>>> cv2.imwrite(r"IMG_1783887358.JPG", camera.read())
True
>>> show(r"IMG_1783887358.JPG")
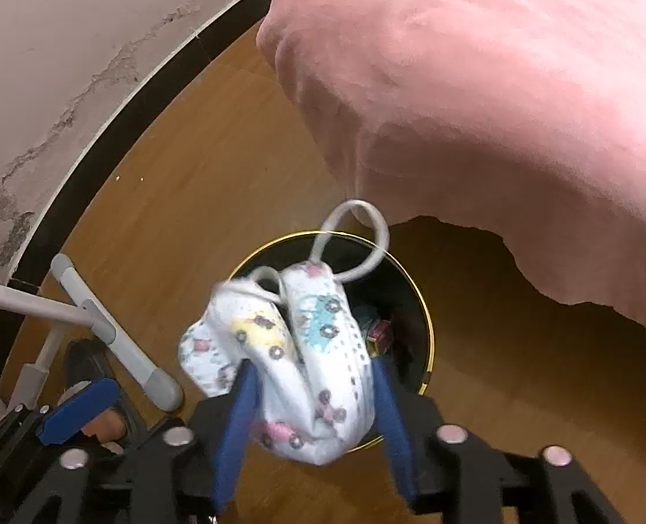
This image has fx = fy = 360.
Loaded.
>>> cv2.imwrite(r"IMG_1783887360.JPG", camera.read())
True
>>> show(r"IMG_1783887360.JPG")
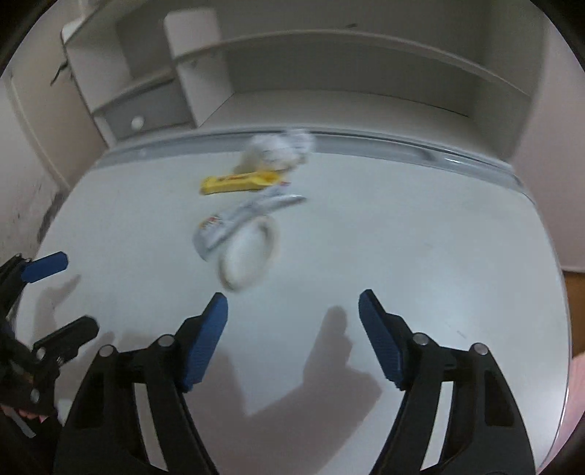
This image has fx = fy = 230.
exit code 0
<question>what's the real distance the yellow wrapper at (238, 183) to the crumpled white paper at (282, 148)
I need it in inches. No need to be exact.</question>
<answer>2</answer>
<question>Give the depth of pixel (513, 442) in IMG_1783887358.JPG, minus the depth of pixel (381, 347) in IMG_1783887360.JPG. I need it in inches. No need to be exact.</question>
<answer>16</answer>
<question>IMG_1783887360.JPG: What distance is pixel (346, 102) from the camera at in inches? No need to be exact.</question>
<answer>12</answer>
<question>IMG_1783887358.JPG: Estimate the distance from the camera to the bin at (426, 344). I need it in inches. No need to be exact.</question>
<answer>13</answer>
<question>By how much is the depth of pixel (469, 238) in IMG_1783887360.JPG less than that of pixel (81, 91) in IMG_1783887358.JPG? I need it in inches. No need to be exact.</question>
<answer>17</answer>
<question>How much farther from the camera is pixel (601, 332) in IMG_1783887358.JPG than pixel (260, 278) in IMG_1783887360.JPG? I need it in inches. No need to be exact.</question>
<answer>14</answer>
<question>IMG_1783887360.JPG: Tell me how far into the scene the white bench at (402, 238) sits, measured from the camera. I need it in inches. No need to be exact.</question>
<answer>6</answer>
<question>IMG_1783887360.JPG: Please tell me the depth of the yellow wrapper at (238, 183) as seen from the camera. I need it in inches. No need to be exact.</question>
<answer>8</answer>
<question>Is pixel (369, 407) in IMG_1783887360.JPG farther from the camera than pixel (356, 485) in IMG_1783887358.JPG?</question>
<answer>No.</answer>
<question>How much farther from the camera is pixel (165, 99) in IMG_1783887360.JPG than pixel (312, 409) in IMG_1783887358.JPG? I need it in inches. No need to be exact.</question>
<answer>6</answer>
